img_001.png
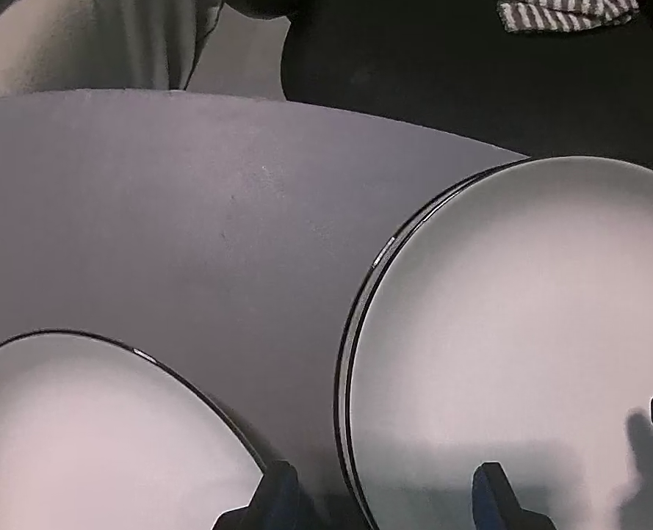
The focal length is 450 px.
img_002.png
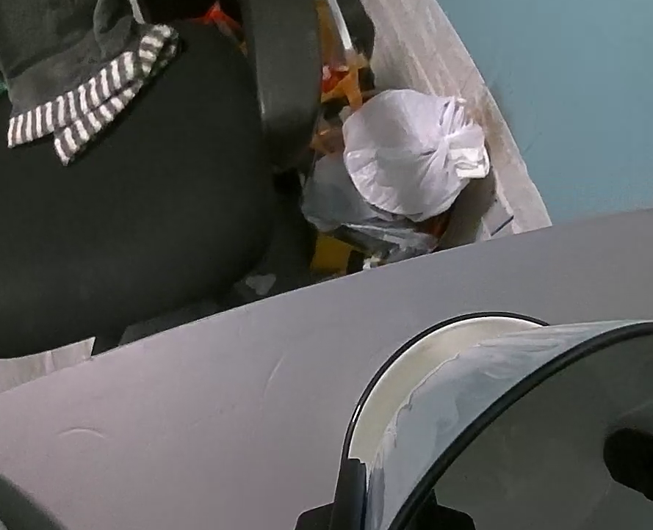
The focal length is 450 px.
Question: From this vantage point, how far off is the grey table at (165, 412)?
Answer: 18.4 cm

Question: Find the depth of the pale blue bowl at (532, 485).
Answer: 11.7 cm

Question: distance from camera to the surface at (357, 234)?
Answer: 67.5 cm

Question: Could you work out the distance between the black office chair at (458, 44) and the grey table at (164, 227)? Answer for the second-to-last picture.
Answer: 39.0 cm

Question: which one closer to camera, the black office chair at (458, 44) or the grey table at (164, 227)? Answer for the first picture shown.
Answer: the grey table

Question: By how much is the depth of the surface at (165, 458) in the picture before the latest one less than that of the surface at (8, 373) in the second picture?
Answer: 67.1 cm

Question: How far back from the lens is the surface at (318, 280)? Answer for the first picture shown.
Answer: 16.5 cm

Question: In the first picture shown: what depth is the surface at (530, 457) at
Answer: 12.9 cm

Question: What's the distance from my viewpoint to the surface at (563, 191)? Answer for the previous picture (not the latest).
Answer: 13.0 cm

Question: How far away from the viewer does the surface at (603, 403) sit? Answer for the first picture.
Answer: 13.3 cm

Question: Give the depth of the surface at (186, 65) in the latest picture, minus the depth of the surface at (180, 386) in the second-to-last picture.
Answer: 35.1 cm

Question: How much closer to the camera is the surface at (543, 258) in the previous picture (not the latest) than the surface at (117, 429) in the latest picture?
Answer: 4.3 cm

